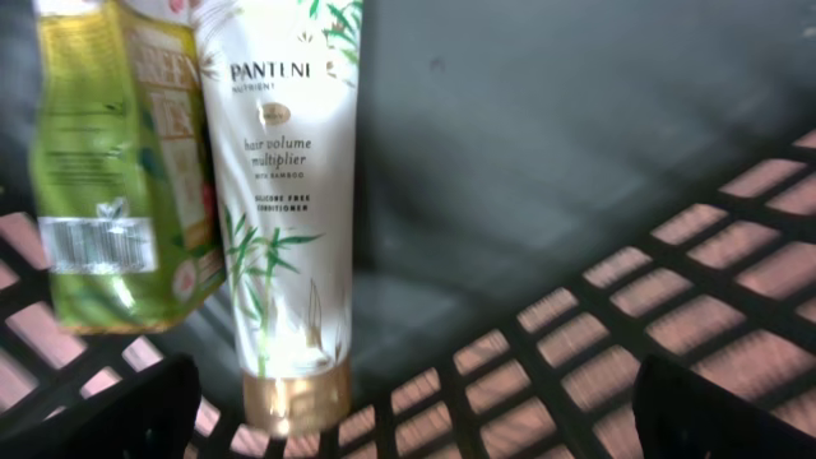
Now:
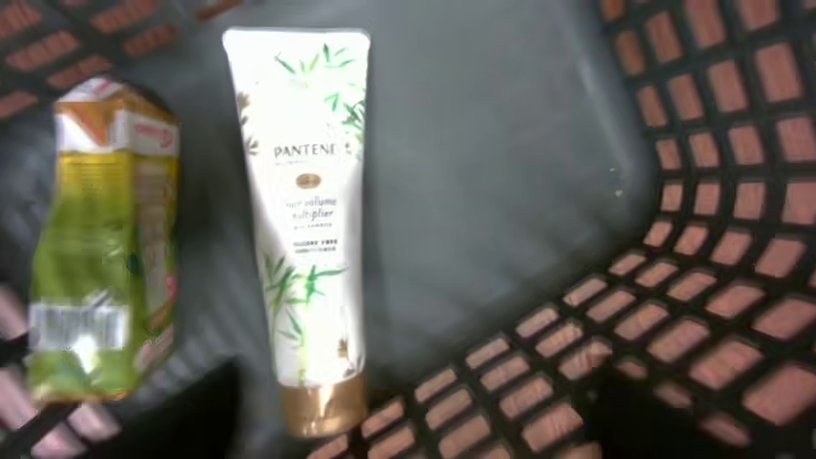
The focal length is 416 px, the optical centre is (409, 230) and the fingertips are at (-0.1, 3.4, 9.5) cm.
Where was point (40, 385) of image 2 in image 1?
[64, 315]
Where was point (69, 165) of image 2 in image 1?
[49, 31]
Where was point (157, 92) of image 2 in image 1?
out of view
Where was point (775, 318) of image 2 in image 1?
out of view
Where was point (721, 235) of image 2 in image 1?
out of view
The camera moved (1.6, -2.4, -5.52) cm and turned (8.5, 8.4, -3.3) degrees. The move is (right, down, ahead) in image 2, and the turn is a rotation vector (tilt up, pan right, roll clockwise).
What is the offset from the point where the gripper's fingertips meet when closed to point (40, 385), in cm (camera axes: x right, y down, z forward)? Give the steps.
In image 1: (64, 315)
Lens distortion: small
Without the rotation = (64, 315) rotated by (-8.5, -8.4, 3.3) degrees = (-81, 374)
Disparity in x = -81 - 40 = -121 px
Pixels from centre = -81 - 409 = -490 px
Depth = (focal length * move right - pixels from centre * move ahead) / disparity = (416 * 1.6 - (-490) * (-5.52)) / (-121) = (665.6 - 2704.8) / (-121) = -2039.2 / (-121) = 16.9 cm
Right of the camera: about -15.2 cm
Down from the camera: about 6.4 cm
From the fingertips = (right, down, depth) - fingertips = (-15.2, 6.4, 16.9) - (-0.1, 3.4, 9.5) = (-15.1, 3.0, 7.4) cm
Would closing now pinch that exact spot? no
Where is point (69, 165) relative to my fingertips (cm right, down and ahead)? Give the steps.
In image 1: (49, 31)
Lens distortion: small
Without the rotation = (49, 31) rotated by (-8.5, -8.4, 3.3) degrees = (-31, 56)
Disparity in y = 56 - 165 = -109 px
Pixels from centre = 56 - 230 = -174 px
Depth = (focal length * move down - pixels from centre * move ahead) / disparity = (416 * (-2.4) - (-174) * (-5.52)) / (-109) = (-998.4 - 960.48) / (-109) = -1958.88 / (-109) = 18.0 cm
Right of the camera: about -14.9 cm
Down from the camera: about -2.9 cm
From the fingertips = (right, down, depth) - fingertips = (-14.9, -2.9, 18.0) - (-0.1, 3.4, 9.5) = (-14.8, -6.3, 8.5) cm
Would closing now pinch that exact spot? no
